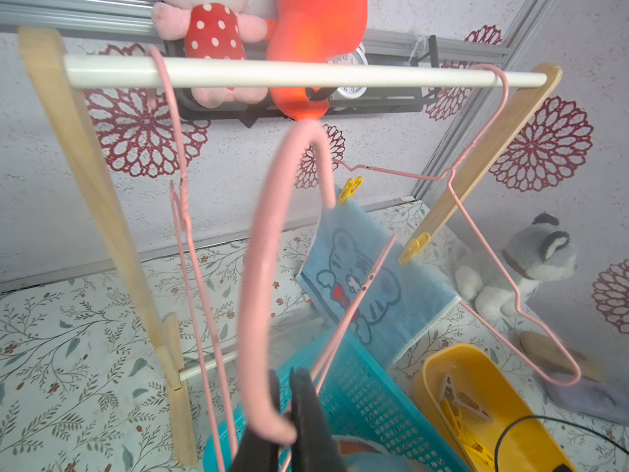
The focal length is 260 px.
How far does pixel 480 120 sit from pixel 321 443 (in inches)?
35.63

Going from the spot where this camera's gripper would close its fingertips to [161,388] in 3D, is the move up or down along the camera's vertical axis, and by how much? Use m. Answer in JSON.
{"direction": "down", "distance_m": 0.181}

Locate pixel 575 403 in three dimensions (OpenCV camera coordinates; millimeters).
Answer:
(493, 297, 550)

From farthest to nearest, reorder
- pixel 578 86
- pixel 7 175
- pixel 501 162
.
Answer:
1. pixel 501 162
2. pixel 578 86
3. pixel 7 175

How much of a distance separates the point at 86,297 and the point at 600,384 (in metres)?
1.034

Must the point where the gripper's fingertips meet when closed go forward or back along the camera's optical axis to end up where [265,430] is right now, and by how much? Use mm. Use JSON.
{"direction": "back", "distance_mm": 36}

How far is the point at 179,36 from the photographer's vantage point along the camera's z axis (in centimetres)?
28.1

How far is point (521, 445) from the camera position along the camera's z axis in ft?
1.585

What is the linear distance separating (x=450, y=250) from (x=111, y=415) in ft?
2.701

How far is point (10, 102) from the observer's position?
30.1 centimetres

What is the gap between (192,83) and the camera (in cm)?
13.4

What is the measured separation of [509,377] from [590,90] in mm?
582

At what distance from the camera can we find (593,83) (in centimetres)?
59.2

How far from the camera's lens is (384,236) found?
0.415 metres

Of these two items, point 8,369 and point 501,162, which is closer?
point 8,369

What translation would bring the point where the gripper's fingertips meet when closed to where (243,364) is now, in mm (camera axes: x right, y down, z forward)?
(-7, -24, -41)

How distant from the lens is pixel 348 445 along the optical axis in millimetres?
65

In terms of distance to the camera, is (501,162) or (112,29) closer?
(112,29)

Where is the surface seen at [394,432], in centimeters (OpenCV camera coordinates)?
(11.9, 27.7, 41.2)

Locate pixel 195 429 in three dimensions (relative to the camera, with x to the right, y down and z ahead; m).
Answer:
(-0.181, 0.274, 0.386)

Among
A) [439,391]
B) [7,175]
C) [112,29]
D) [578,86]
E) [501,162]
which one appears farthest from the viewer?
[501,162]

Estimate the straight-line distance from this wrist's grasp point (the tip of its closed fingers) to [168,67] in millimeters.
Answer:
147

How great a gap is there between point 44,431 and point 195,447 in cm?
21.2

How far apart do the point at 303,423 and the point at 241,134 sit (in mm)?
510

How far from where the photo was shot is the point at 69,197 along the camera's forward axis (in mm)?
411

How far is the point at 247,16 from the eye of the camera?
12.42 inches

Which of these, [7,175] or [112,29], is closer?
[112,29]
